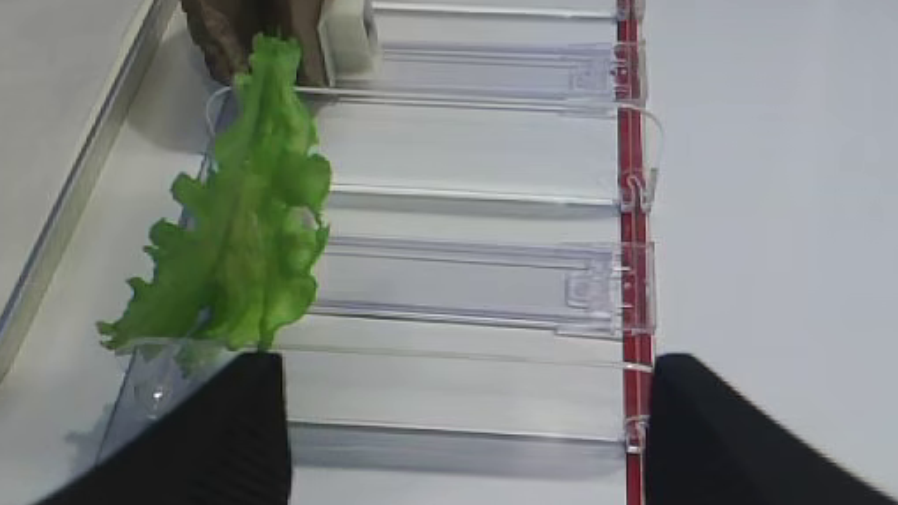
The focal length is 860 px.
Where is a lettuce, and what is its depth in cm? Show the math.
Position in the image: (242, 230)
Edge pixels: (175, 182), (319, 257)
Span in pixels = √((319 − 175)² + (257 − 182)²) = 162 px
Physical span ≈ 4.7 cm
Depth = focal length × physical span / span in pixels = 860 × 4.7 / 162 = 25.0 cm
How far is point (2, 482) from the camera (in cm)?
27.7
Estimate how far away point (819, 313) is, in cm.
31.3
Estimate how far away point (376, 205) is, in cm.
34.1
